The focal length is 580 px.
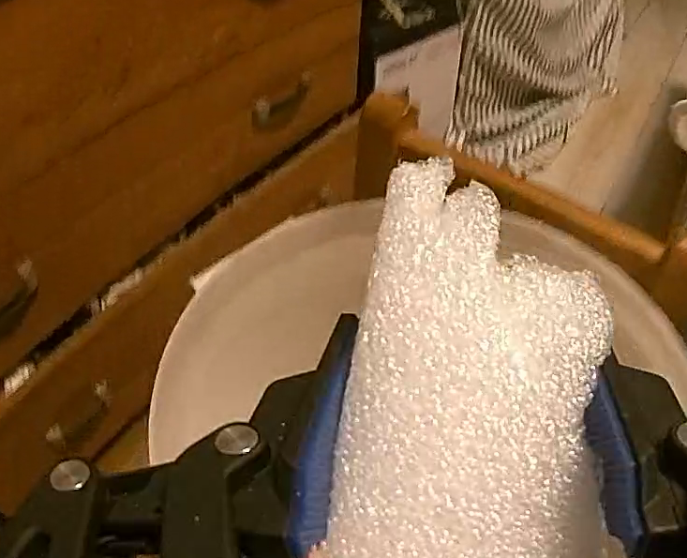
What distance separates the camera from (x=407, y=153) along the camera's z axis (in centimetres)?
35.9

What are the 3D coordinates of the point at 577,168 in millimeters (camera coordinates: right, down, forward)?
(504, -236, 1154)

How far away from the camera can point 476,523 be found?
75 mm

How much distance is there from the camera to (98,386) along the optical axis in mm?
652

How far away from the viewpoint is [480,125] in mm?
1112

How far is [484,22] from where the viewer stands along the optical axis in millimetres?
935

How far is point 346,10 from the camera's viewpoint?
71.6 cm

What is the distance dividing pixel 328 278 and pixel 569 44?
110.5cm

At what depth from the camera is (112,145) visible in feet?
1.755

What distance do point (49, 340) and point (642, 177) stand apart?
117.1 cm

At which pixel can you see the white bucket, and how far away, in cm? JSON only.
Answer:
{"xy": [240, 311], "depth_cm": 27.9}

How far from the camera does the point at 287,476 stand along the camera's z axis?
0.243ft

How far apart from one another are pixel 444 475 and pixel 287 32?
2.168 ft

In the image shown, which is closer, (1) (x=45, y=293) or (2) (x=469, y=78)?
(1) (x=45, y=293)

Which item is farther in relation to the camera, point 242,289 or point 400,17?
point 400,17

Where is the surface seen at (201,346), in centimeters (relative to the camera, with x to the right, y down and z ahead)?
(-6.6, 3.2, 25.9)

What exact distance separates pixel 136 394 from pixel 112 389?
0.161 ft
